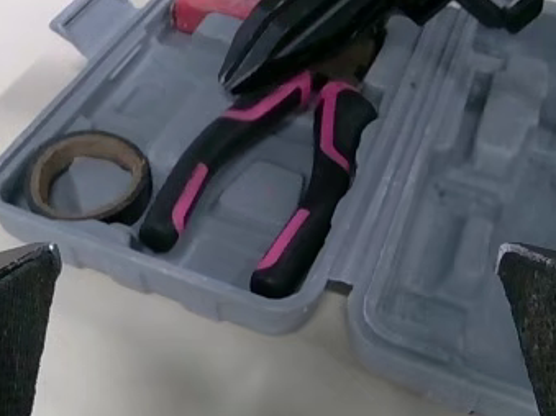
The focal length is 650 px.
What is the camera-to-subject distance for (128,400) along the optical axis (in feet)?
0.606

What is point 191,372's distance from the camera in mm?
192

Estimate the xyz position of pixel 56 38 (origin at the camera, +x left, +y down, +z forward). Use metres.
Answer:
(0.106, -0.081, 0.302)

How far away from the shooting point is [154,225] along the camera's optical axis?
213 millimetres

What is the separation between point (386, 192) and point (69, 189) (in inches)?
4.41

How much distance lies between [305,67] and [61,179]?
104 millimetres

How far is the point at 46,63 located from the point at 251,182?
0.123m

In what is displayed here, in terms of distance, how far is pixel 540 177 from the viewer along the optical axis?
249 mm

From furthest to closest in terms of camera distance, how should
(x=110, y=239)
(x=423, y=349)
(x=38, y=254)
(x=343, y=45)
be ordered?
(x=343, y=45)
(x=110, y=239)
(x=423, y=349)
(x=38, y=254)

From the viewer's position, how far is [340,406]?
0.188 meters

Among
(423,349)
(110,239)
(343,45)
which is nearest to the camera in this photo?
(423,349)

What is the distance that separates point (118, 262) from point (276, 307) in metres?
0.053

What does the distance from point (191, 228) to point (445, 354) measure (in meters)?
0.092

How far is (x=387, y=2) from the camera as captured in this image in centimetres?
24.7

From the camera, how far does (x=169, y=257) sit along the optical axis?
8.47 inches

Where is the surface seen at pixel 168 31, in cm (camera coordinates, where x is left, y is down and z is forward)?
(5.0, -8.0, 29.3)

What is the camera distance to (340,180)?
0.755 feet

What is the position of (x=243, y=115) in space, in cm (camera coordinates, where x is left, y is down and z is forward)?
(1.3, -3.6, 24.9)

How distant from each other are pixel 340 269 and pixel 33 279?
129 mm

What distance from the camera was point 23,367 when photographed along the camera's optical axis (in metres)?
0.084

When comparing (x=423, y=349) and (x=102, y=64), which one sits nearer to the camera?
(x=423, y=349)

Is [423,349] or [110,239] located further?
[110,239]
